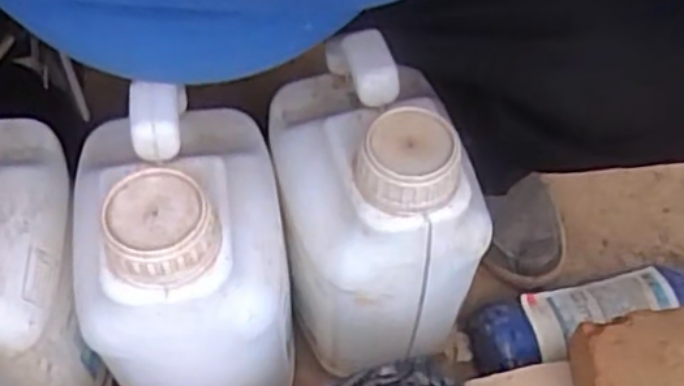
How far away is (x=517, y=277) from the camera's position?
0.747 m

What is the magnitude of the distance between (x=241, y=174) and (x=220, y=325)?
0.353 ft

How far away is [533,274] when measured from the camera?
0.742m

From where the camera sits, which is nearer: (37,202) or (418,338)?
(37,202)

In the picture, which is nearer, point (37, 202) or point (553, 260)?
point (37, 202)

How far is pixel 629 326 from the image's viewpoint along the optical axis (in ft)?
1.784

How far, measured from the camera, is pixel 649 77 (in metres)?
0.418

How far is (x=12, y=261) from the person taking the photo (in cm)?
51.6

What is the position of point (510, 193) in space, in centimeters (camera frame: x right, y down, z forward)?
(16.3, 0.1, 77.1)

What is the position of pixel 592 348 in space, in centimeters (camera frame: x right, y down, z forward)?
(17.3, 10.8, 54.6)

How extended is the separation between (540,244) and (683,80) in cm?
35.0

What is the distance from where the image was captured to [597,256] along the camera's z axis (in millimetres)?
786

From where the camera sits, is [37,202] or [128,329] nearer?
[128,329]

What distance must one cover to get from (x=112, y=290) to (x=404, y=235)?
182 mm

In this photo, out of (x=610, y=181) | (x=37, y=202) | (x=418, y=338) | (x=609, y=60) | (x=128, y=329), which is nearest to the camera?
(x=609, y=60)

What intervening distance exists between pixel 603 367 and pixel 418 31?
10.09 inches

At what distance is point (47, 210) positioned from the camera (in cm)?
56.1

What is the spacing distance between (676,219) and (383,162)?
453mm

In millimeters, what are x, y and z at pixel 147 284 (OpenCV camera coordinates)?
(-113, 53, 468)

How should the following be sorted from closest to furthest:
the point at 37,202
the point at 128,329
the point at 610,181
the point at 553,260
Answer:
the point at 128,329 → the point at 37,202 → the point at 553,260 → the point at 610,181

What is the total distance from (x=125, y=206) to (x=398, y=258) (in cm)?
17.7

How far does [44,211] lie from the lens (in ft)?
1.833

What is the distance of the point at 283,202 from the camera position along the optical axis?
0.583 m
